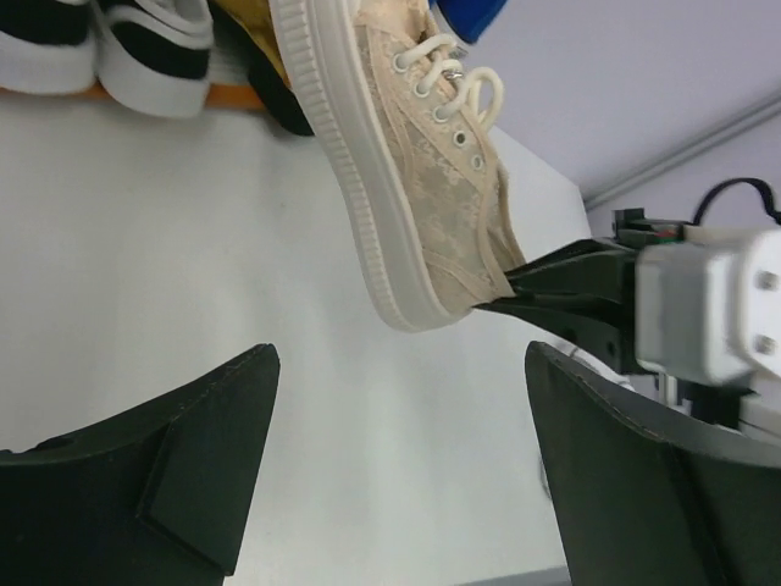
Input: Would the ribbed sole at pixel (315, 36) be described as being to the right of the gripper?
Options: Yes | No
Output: No
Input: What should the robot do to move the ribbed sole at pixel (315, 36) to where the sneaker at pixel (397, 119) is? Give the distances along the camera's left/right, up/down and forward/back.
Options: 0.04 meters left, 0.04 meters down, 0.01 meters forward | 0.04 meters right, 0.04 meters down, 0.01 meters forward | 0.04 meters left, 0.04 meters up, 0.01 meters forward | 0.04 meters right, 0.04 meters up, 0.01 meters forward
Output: 0.04 meters right, 0.04 meters down, 0.01 meters forward
